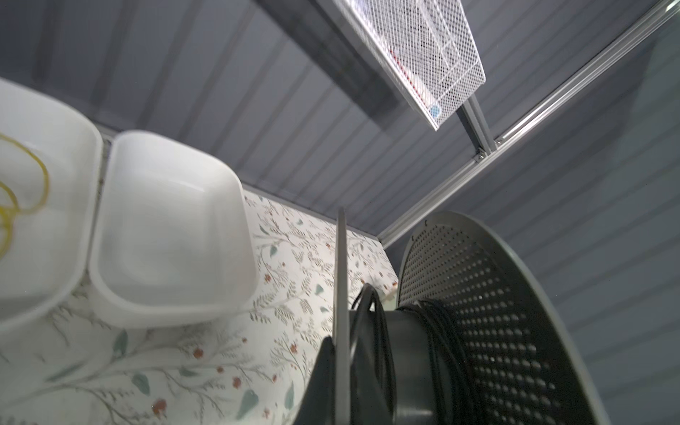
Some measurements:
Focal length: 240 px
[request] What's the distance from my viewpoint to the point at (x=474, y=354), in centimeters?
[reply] 11 centimeters
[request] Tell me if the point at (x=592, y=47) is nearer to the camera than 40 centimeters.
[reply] no
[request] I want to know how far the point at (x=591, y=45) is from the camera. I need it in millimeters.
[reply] 595 millimeters
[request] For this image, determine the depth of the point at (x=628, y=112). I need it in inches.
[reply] 23 inches
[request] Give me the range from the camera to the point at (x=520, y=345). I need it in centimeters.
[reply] 8 centimeters
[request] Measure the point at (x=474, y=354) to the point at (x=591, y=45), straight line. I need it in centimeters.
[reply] 87 centimeters
